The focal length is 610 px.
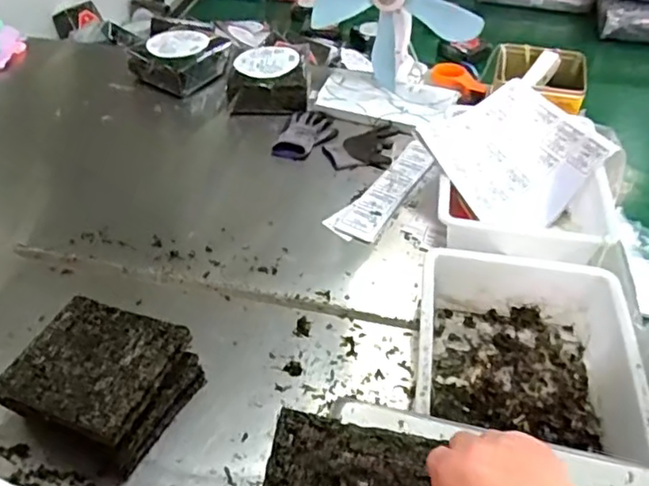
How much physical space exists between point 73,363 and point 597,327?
733mm

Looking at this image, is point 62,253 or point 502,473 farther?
point 62,253

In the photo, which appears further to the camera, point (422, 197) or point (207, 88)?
point (207, 88)

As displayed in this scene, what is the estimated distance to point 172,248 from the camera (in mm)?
1091

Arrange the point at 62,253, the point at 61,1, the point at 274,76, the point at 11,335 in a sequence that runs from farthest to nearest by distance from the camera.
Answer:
the point at 61,1, the point at 274,76, the point at 62,253, the point at 11,335

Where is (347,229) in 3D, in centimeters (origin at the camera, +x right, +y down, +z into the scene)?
(4.1, -2.5, 111.0)

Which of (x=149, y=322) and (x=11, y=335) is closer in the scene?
(x=149, y=322)

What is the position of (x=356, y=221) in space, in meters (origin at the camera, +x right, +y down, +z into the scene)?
(0.059, -0.040, 1.118)

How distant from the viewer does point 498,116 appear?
3.918 feet

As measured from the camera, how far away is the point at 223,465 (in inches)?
30.79

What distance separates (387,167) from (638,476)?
0.823m

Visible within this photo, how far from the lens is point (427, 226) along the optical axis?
1128 millimetres

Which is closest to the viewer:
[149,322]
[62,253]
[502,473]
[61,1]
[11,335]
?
[502,473]

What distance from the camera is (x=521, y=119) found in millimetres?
1182

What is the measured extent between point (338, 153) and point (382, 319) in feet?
1.455

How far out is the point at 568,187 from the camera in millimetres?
1128

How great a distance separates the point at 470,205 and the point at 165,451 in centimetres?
63.6

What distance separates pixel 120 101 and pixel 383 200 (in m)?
0.834

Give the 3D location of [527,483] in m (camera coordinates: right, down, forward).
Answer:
(0.119, 0.142, 0.364)

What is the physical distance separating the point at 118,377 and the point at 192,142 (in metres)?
0.952

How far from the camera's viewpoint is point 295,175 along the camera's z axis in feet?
4.090

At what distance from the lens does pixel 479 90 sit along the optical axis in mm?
1400

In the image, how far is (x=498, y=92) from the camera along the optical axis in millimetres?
1221
